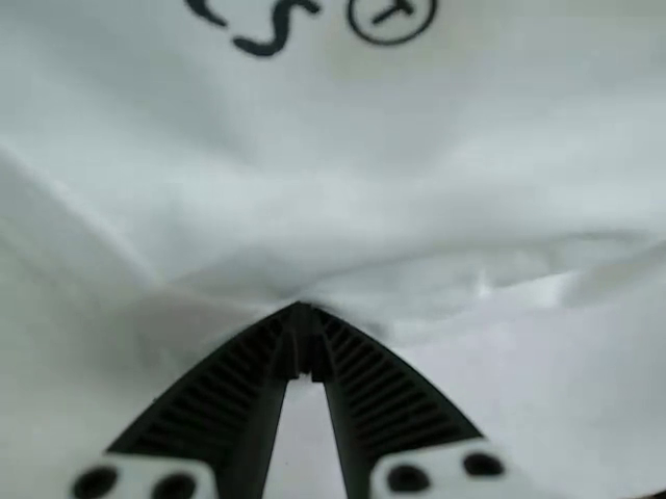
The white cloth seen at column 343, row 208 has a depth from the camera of 109 mm.
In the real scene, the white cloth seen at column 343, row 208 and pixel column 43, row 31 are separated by 68 mm, point to point.
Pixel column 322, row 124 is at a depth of 101 mm.
